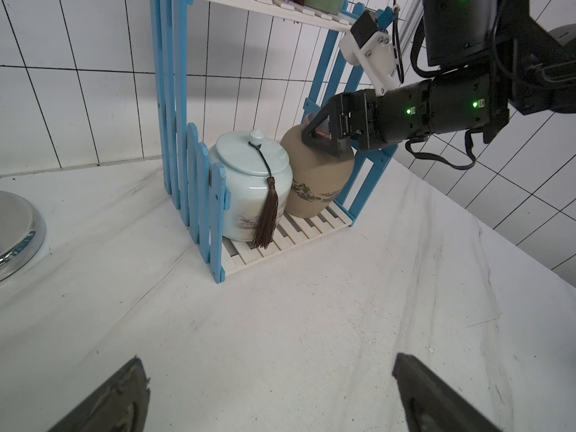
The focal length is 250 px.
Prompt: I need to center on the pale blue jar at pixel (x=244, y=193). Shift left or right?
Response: Left

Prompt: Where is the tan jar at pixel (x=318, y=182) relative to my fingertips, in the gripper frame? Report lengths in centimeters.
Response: Right: 8.0 cm / down: 2.7 cm / forward: 29.0 cm

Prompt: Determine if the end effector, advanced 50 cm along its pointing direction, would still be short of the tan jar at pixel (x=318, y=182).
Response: No

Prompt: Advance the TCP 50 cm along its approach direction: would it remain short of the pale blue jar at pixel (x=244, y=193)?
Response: No

